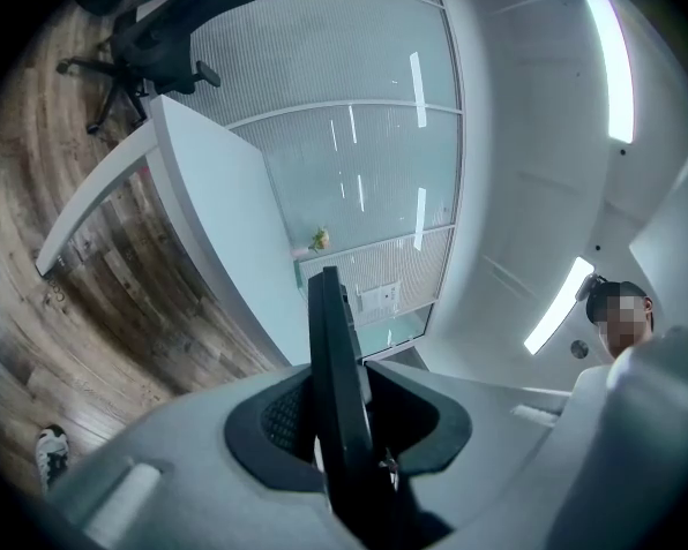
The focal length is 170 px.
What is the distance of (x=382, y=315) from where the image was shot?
7.130 feet

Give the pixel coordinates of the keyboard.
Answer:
(337,379)

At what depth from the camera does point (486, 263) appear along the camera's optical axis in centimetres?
200.5

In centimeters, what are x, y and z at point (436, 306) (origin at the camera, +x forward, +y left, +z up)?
(238.2, -138.8, -46.4)

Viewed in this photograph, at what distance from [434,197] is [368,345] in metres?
2.18

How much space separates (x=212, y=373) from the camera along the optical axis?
965mm

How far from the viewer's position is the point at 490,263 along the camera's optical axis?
196.3 cm

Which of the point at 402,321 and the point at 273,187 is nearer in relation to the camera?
the point at 273,187

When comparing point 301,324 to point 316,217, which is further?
point 316,217

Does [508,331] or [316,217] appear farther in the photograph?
[508,331]

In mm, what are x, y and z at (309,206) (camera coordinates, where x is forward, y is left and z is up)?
(1248, 256, 510)

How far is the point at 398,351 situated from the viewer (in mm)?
2874

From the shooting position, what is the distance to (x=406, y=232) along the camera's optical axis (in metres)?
1.57

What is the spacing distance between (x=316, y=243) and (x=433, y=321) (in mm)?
2360

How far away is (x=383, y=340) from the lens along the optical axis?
2.60 meters

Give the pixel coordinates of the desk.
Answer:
[210,230]

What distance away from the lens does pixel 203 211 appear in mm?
261

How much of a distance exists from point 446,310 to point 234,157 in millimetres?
3043

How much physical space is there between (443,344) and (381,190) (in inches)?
120.47
